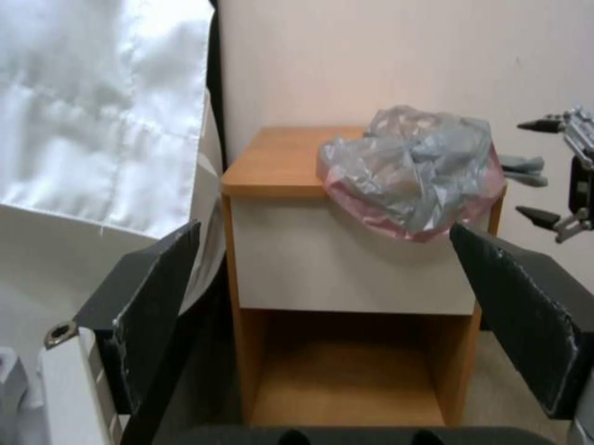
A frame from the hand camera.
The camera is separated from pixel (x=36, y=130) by 150 millimetres.
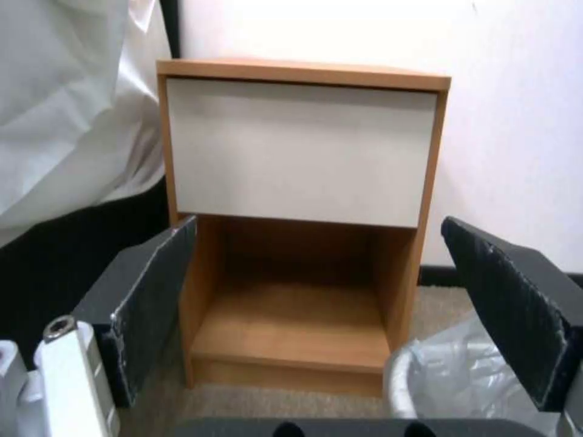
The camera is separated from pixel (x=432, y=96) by 382 millimetres.
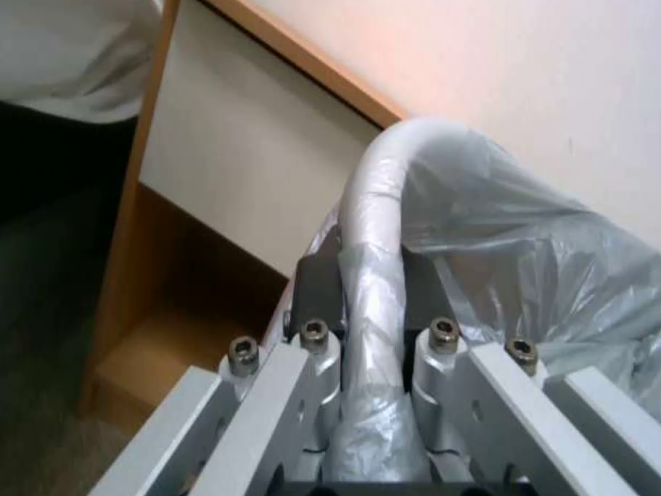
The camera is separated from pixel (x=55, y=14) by 268 millimetres.
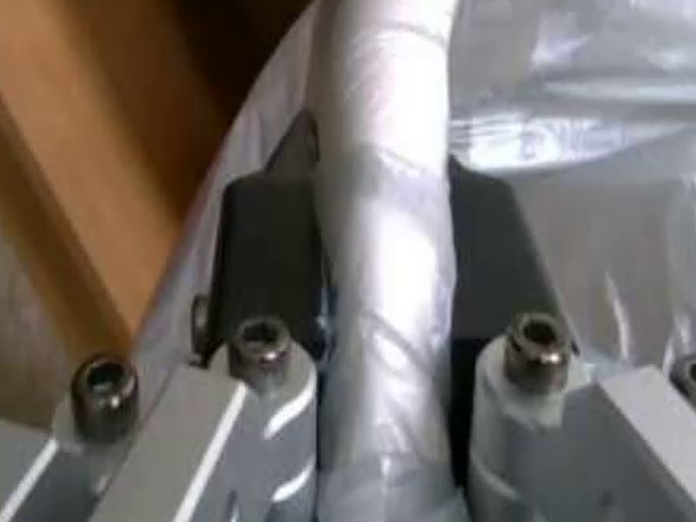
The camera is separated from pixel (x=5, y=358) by 474 millimetres.
